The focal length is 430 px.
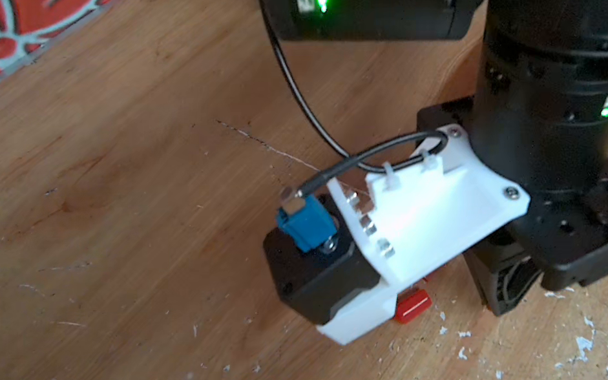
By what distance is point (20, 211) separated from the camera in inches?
14.44

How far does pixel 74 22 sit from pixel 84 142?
16.8 cm

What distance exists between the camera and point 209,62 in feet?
1.335

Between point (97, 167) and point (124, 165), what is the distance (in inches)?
0.79

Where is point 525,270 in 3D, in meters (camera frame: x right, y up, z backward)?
(0.098, -0.034, -0.178)

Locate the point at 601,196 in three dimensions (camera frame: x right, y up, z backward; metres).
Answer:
(0.119, -0.003, -0.154)

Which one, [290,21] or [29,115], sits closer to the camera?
[290,21]

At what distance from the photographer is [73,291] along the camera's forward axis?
1.069 ft

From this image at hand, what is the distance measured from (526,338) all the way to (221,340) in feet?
0.607

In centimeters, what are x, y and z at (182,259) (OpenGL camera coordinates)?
(-7.6, -4.2, -31.9)

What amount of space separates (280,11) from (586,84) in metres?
0.099

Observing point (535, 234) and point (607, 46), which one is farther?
point (535, 234)

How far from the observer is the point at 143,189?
0.354m

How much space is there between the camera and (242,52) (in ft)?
1.329

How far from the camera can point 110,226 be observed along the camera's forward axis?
345 millimetres

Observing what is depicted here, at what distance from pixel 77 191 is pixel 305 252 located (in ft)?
0.845

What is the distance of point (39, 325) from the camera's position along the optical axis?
1.048 ft

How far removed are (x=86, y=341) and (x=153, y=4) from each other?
0.975ft

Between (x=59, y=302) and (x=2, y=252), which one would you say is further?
(x=2, y=252)

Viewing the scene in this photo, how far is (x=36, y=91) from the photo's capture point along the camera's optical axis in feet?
1.399

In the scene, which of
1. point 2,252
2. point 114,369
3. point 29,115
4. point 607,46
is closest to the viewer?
point 607,46

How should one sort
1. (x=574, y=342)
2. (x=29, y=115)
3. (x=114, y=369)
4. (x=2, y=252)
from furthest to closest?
(x=29, y=115), (x=2, y=252), (x=114, y=369), (x=574, y=342)

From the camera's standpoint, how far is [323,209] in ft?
0.533
